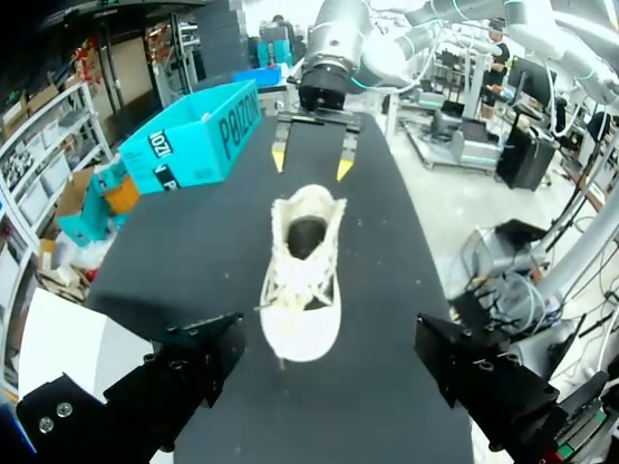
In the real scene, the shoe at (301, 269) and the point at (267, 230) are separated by 16.8 cm, point to point.
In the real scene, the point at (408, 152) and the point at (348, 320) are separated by 205.8 cm, point to point.
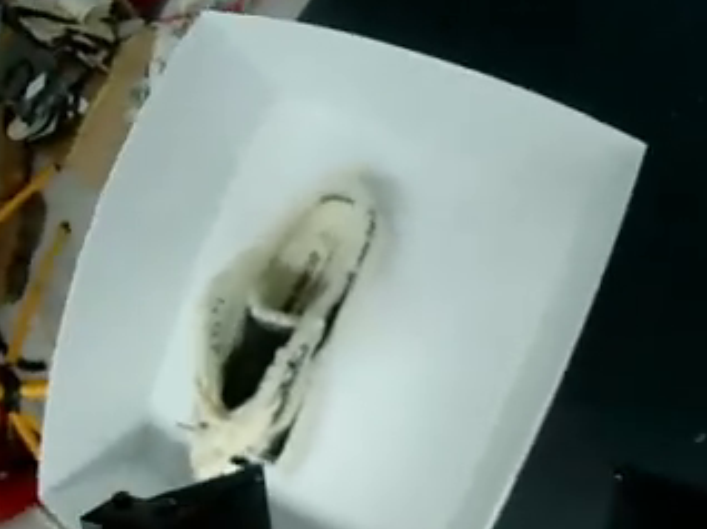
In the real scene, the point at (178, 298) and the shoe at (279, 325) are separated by 14.8 cm, point to point.
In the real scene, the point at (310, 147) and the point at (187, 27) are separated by 122.0 cm, point to point.
